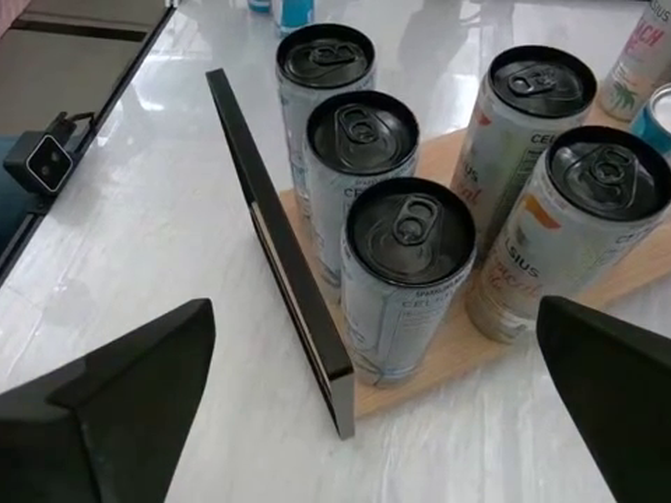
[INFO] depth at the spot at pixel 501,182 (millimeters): 264
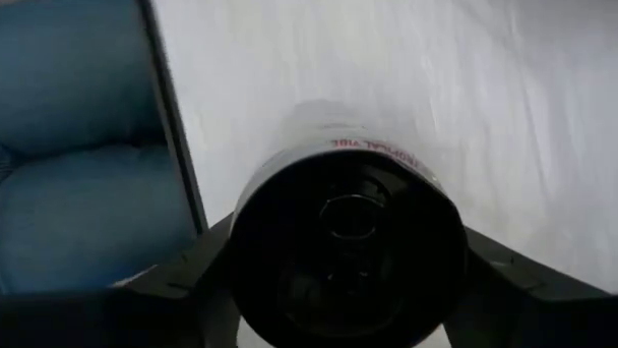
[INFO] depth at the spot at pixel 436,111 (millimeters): 221
